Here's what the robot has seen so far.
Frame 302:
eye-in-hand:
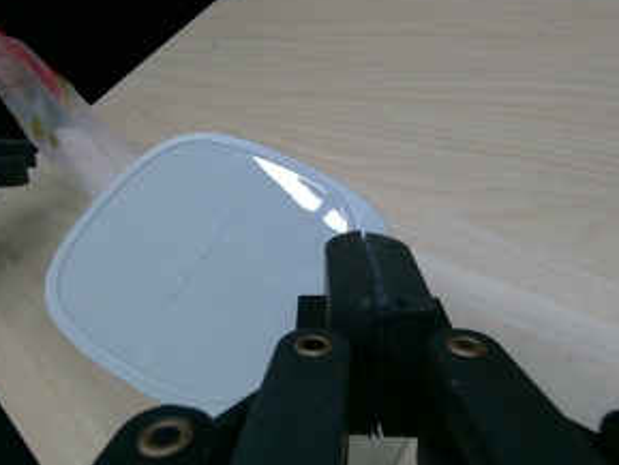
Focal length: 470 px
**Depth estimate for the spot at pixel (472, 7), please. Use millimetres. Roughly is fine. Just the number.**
399

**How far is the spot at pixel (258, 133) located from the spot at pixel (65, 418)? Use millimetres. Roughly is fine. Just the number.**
248

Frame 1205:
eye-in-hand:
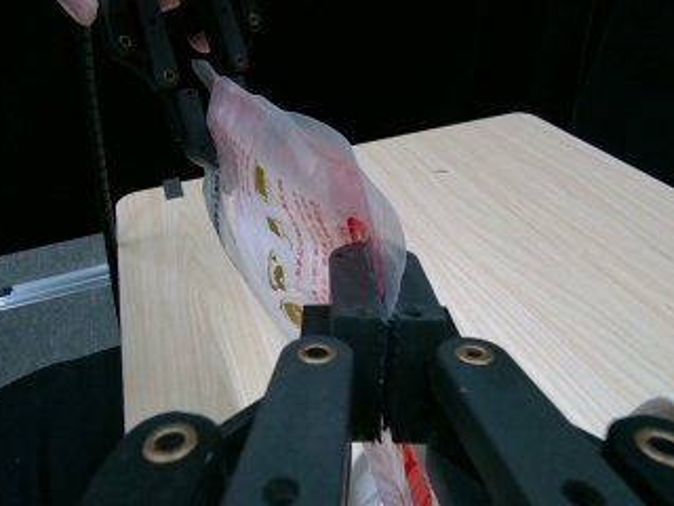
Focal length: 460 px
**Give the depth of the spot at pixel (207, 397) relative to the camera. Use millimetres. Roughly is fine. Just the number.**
324

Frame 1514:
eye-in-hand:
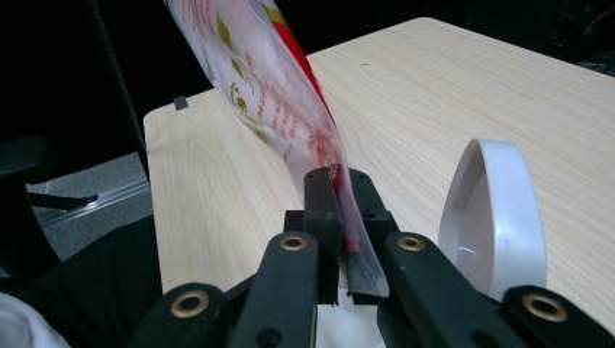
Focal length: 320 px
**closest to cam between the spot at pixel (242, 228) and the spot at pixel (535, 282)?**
spot at pixel (535, 282)

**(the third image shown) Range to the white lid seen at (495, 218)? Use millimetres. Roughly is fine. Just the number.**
86

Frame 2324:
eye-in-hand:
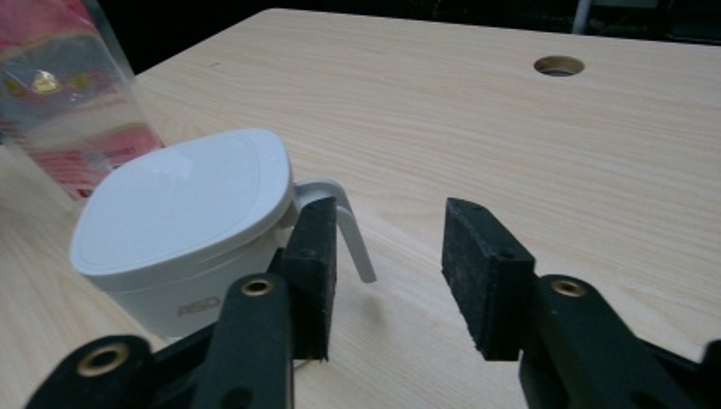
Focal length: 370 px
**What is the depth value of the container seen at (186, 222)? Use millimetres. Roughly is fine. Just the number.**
135

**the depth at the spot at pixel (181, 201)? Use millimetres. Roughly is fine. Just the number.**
144

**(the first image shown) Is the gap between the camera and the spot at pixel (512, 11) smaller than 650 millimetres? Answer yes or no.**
yes

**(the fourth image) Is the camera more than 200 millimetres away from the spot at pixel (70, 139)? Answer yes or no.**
yes

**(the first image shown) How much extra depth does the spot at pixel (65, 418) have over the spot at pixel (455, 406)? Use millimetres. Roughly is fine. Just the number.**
215

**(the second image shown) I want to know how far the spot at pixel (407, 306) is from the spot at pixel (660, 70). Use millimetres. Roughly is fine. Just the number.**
1569

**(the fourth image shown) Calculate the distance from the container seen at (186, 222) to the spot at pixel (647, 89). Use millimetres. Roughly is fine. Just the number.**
408

